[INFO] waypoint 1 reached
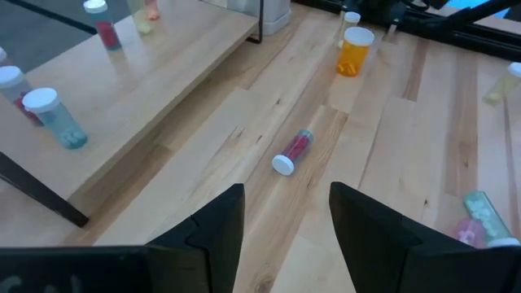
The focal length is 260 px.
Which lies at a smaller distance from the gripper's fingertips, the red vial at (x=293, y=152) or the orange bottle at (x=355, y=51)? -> red vial
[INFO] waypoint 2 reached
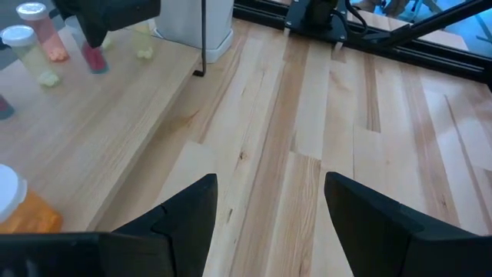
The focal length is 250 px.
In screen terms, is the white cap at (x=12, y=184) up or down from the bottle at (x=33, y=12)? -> down
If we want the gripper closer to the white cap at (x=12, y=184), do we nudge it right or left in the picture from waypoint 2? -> left
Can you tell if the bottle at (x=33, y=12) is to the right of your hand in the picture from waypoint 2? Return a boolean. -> false
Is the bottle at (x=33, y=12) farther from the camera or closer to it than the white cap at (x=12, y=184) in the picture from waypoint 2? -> farther
